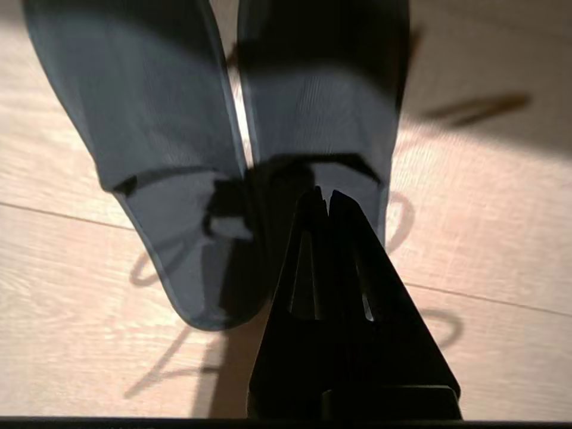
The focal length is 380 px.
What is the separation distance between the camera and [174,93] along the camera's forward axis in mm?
214

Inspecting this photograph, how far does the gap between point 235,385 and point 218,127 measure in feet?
0.708

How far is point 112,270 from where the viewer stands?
293 millimetres

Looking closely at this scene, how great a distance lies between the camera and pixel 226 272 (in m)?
0.281

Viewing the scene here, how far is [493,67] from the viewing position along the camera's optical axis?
0.855 ft

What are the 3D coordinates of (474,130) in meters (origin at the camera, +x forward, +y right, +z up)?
(0.272, 0.136, 0.060)

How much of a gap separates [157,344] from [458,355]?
0.251m

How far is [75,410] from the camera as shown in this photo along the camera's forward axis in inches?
12.80

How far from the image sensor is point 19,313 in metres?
0.300

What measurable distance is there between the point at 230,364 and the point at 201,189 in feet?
0.501

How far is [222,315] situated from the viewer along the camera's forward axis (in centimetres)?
29.1

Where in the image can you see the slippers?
(165, 148)

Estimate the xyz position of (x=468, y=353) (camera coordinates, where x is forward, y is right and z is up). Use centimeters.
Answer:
(32.1, 15.5, -11.9)

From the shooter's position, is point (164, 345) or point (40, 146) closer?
point (40, 146)

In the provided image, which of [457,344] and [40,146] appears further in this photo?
[457,344]

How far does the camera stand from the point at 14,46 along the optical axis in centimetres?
25.0

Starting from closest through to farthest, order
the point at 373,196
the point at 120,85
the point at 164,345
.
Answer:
the point at 120,85, the point at 373,196, the point at 164,345

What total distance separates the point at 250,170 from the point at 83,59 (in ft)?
0.371
